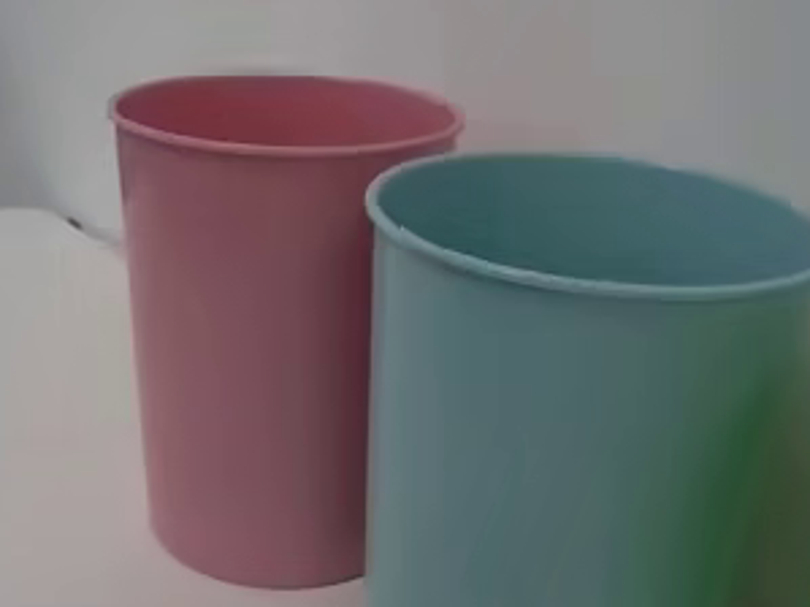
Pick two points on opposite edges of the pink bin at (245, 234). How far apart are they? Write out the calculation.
True size ~ 26.3 cm
Opposite edges: (265, 583), (288, 77)
Size in pixels = sqrt((288 - 265)**2 + (583 - 77)**2) = 507 px
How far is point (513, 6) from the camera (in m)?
0.536
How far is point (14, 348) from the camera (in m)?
0.779
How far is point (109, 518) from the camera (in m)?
0.590
